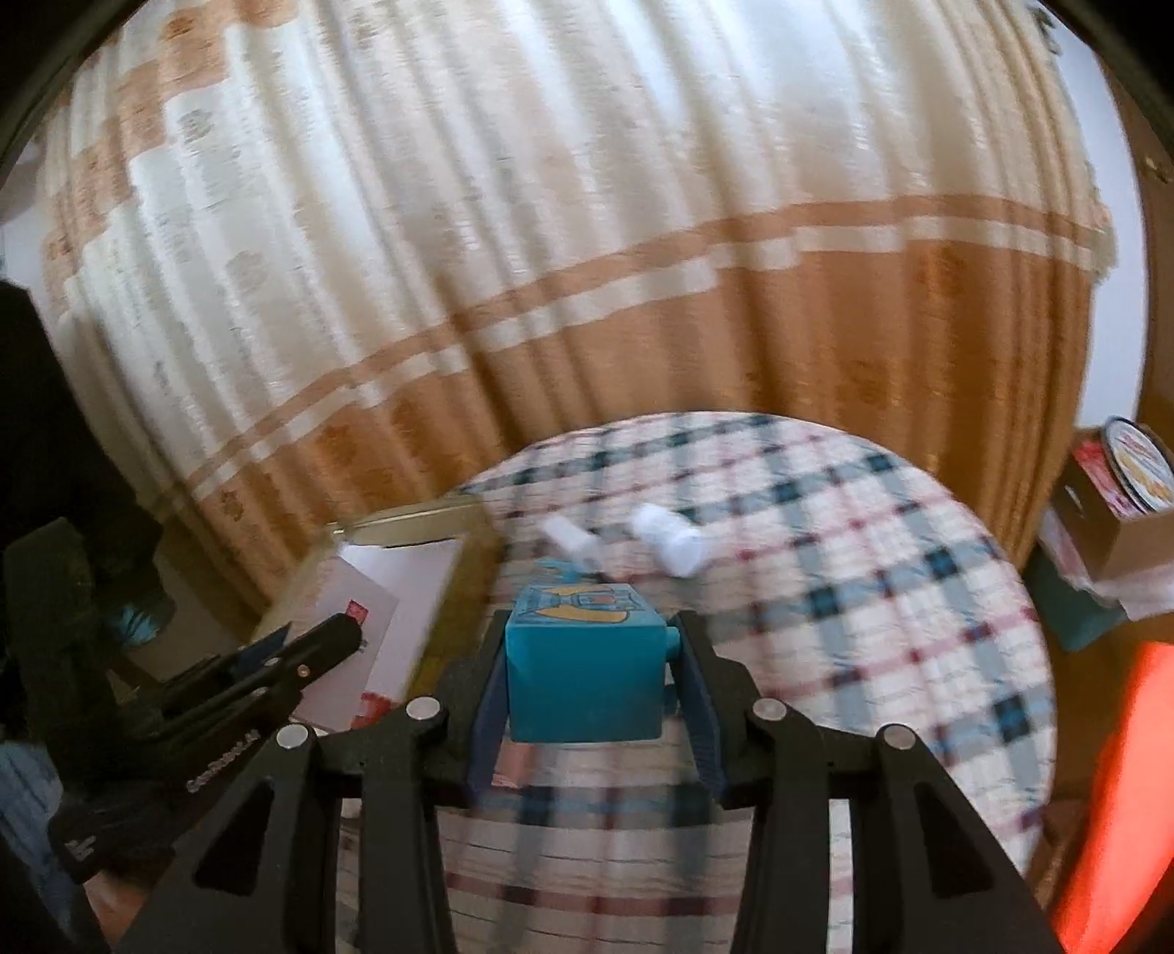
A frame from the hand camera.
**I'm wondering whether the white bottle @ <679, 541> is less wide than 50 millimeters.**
yes

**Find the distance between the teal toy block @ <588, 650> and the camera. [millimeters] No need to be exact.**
98

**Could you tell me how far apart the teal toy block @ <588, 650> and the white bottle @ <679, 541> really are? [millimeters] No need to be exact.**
192

